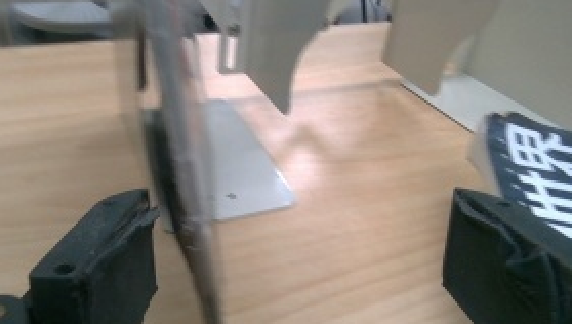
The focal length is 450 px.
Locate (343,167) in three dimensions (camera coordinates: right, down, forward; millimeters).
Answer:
(39, 4, 312)

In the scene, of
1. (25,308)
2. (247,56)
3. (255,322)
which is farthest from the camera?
(247,56)

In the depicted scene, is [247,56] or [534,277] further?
[247,56]

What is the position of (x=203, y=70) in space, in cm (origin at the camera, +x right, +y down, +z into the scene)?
(-7.6, -8.3, 40.7)

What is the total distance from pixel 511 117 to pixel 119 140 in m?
0.250

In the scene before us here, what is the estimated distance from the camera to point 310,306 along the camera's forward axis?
8.32 inches

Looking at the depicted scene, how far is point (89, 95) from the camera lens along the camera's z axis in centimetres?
34.3

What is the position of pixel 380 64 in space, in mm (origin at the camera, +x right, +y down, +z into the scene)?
(97, -100, 478)

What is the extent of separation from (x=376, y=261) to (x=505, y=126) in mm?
112

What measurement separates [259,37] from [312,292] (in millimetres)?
195

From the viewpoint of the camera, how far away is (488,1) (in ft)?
1.057

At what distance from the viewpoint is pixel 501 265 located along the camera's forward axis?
0.081m

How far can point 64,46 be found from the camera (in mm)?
414

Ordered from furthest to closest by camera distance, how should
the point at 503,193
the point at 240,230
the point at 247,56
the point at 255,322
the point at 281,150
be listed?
the point at 247,56, the point at 281,150, the point at 240,230, the point at 503,193, the point at 255,322

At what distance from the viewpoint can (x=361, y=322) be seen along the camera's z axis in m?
0.209

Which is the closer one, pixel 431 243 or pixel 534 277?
pixel 534 277

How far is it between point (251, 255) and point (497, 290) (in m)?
0.163

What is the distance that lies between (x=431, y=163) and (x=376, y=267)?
4.88 inches

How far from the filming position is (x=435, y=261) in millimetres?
250

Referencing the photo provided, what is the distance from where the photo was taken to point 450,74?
472 millimetres

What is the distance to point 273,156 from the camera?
0.311 meters

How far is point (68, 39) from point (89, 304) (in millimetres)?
2069

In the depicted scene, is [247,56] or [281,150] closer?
[281,150]
